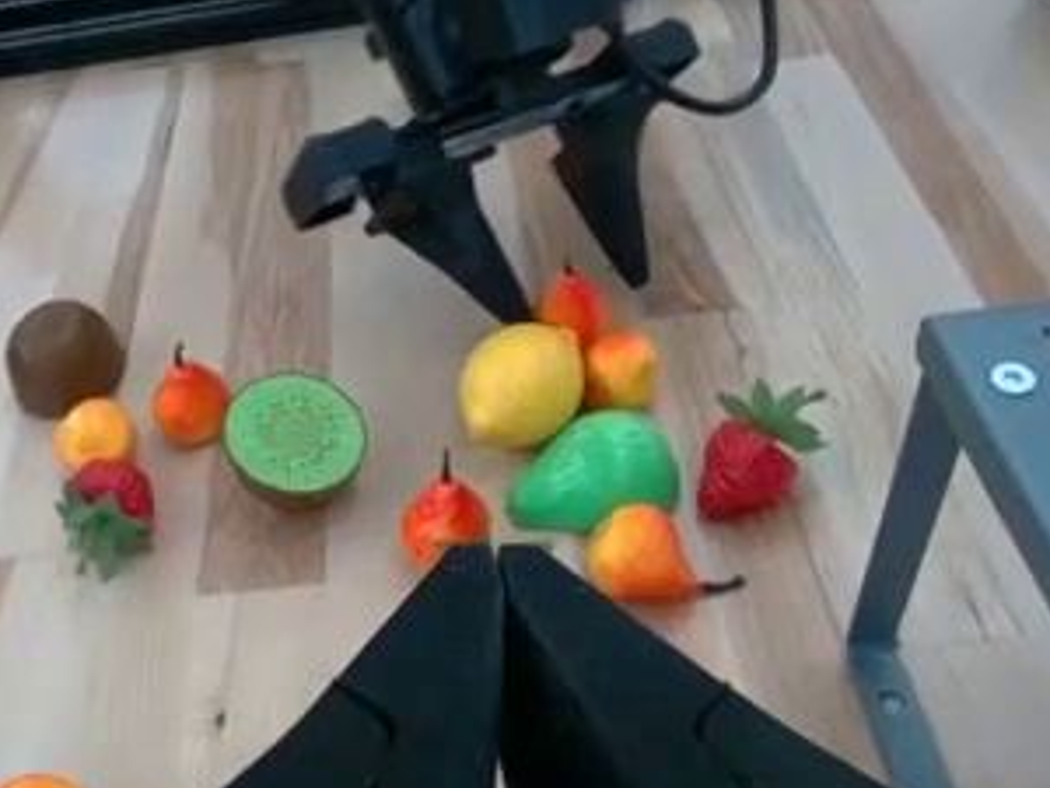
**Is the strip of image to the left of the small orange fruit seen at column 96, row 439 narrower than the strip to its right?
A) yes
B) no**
A) yes

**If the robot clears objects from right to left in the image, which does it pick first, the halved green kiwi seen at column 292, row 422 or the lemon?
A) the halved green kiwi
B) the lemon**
B) the lemon

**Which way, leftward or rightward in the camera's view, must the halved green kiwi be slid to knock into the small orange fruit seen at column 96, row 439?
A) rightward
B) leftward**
B) leftward

